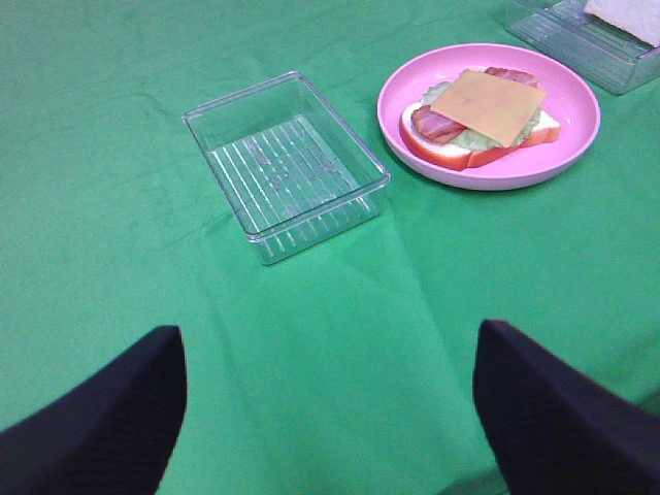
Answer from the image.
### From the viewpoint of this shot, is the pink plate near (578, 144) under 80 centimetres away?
Yep

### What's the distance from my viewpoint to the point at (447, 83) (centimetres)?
Depth: 54.0 centimetres.

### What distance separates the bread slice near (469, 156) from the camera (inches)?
About 18.8 inches.

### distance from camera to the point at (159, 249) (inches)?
18.3 inches.

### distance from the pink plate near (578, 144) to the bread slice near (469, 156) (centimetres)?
That's roughly 10.1 centimetres.

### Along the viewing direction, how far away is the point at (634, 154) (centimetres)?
48.7 centimetres or so.

